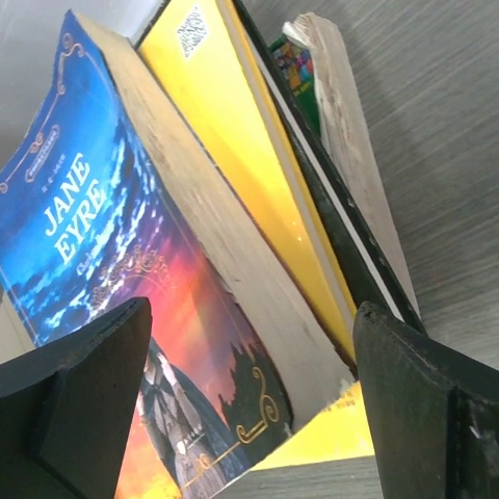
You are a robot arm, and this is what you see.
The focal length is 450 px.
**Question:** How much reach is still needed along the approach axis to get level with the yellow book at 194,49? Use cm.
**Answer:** 11.9 cm or so.

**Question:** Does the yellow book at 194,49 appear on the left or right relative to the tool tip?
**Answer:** My answer: left.

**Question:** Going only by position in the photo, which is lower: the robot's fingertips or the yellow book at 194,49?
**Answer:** In the photo, the robot's fingertips appear lower than the yellow book at 194,49.

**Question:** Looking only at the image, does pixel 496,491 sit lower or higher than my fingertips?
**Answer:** Pixel 496,491 is lower in the image.

